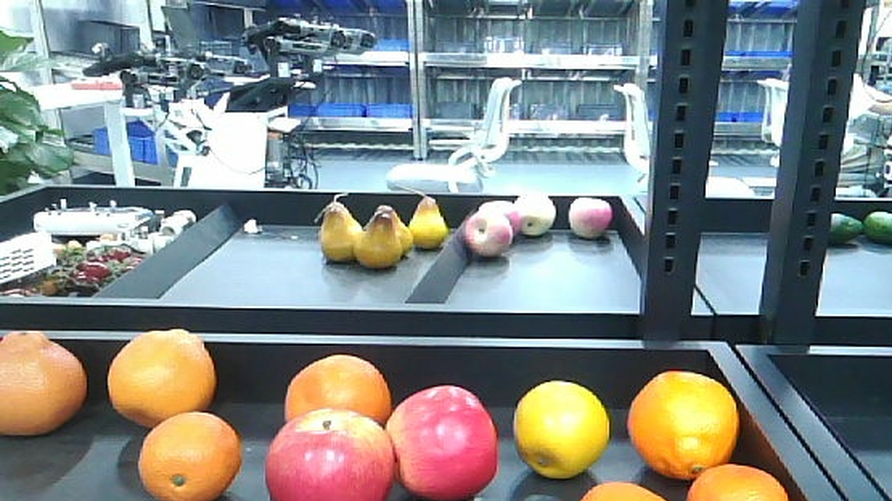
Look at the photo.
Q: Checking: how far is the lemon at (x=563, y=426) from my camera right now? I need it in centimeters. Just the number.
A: 65.5
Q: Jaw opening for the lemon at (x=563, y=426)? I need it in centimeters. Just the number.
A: 7.9
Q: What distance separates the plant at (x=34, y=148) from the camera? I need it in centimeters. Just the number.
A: 220.2
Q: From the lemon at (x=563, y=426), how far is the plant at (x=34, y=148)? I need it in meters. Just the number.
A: 2.152
